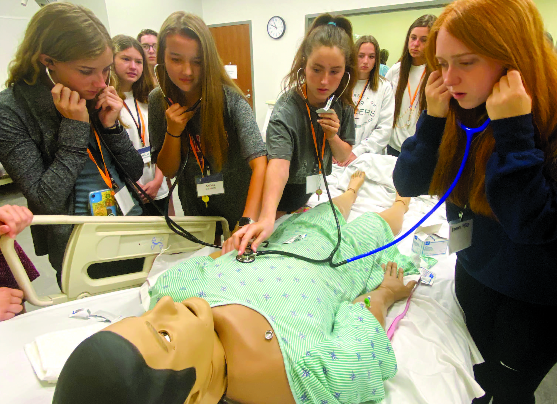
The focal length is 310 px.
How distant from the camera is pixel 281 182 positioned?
135 centimetres

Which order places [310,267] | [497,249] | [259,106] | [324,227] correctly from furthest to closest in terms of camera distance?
[259,106] > [324,227] > [310,267] > [497,249]

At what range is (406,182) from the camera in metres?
1.08

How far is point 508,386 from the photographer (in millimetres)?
1012

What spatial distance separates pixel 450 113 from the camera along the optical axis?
0.93 metres

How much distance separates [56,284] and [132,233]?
62.1 inches

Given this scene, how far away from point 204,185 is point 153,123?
0.40 m

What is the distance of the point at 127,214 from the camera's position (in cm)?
142

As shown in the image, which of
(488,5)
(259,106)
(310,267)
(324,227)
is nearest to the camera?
(488,5)

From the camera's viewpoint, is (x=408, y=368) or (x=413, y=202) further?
(x=413, y=202)

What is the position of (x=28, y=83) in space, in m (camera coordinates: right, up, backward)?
(-0.91, 0.43, -1.13)

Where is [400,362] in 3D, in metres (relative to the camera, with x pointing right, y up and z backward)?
(0.41, -0.54, -1.05)

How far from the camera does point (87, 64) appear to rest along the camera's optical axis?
3.80 feet

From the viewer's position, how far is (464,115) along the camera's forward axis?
932mm

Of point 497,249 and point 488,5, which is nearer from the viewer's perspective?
point 488,5

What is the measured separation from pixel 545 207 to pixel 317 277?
0.69 m

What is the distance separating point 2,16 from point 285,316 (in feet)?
15.1

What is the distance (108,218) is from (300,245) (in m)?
0.77

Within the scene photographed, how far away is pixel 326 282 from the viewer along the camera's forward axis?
1173mm

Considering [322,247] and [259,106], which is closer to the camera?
[322,247]

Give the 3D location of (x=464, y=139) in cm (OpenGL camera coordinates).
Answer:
(55, 18, -92)

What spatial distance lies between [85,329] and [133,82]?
1.75 metres

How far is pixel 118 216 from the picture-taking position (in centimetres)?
127
